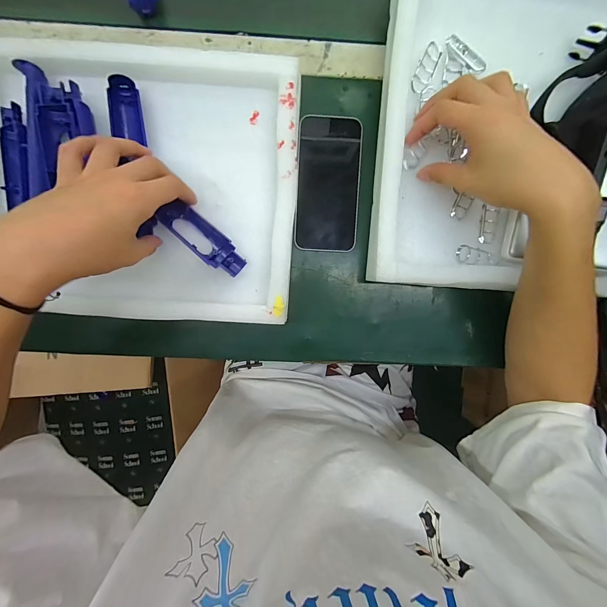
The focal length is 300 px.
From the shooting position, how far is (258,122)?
347mm

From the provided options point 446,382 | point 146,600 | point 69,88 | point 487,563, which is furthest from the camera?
point 446,382

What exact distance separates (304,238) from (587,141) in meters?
0.306

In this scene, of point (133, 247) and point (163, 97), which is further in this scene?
point (163, 97)

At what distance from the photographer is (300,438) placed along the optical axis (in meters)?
0.406

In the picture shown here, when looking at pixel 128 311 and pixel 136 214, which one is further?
pixel 128 311

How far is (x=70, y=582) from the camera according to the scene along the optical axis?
0.729 feet

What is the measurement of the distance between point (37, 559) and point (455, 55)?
59.4cm

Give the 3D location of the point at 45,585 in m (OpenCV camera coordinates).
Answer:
(-0.180, 0.198, 0.210)

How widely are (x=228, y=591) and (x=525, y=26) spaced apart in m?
0.616

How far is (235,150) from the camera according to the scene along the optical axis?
352 mm

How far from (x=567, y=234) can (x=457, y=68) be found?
0.223 metres

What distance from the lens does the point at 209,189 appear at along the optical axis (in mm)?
348

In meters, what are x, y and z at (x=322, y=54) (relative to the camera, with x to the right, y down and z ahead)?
(0.023, -0.301, 0.362)

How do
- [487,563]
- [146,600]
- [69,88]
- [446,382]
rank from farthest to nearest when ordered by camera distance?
[446,382], [69,88], [487,563], [146,600]

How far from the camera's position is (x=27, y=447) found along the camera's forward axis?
0.934ft

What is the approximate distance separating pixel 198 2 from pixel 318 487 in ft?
2.225

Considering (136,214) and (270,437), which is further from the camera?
(270,437)

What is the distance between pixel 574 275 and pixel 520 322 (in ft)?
0.238

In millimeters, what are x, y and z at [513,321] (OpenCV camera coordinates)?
(235, 20, 336)

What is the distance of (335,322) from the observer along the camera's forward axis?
0.385 metres

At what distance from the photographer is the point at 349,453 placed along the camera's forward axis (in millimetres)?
365

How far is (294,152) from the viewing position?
1.068ft
